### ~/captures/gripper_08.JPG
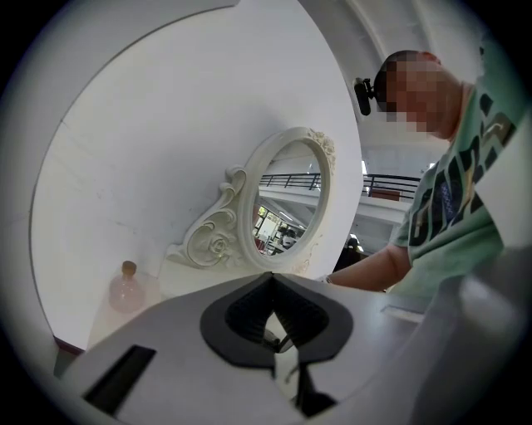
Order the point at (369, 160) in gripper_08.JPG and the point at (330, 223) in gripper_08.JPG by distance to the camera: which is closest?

point at (330, 223) in gripper_08.JPG

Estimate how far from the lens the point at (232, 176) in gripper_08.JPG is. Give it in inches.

13.9

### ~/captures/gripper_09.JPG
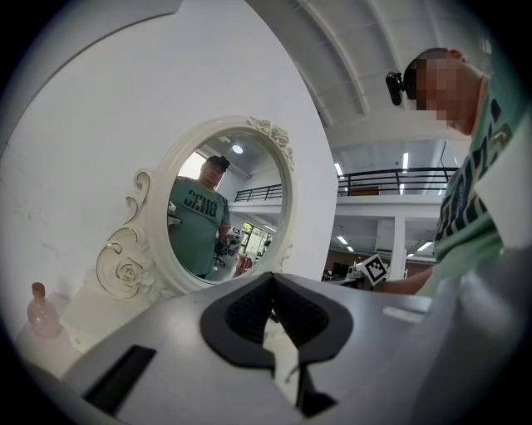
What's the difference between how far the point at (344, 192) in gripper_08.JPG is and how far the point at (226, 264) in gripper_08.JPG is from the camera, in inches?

19.6

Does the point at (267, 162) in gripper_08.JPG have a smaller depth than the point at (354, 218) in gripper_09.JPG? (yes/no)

yes

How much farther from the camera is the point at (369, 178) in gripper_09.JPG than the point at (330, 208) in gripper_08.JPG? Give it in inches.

92.8

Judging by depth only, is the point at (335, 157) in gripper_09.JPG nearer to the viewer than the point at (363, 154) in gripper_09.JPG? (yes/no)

no

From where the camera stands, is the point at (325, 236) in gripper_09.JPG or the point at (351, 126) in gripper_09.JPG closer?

point at (325, 236) in gripper_09.JPG

